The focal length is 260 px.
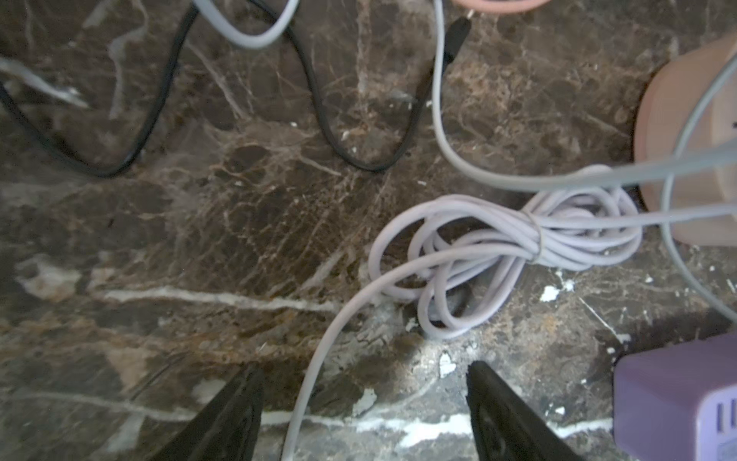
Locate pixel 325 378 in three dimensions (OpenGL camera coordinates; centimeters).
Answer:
(-1.6, -5.6, -10.5)

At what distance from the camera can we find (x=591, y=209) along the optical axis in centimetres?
12.0

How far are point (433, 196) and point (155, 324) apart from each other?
0.380 feet

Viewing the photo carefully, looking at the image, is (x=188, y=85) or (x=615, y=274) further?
(x=615, y=274)

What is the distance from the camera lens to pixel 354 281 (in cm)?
10.6

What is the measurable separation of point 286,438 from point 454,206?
0.352 feet

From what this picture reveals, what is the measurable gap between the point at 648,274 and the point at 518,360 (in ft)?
0.303

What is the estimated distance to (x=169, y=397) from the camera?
92 mm

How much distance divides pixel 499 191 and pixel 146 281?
14.7 cm

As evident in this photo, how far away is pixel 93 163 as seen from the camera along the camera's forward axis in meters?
0.086

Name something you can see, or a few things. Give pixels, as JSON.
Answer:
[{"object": "lilac cable", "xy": [309, 379]}, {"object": "power strip", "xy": [678, 398]}]

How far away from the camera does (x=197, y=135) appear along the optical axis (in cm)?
9.3

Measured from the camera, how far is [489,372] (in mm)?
84

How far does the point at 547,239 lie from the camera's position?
4.11 inches

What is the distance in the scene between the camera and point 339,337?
10.6 cm

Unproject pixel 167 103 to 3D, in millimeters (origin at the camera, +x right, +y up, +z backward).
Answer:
(-69, 42, -91)

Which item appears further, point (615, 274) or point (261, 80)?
point (615, 274)
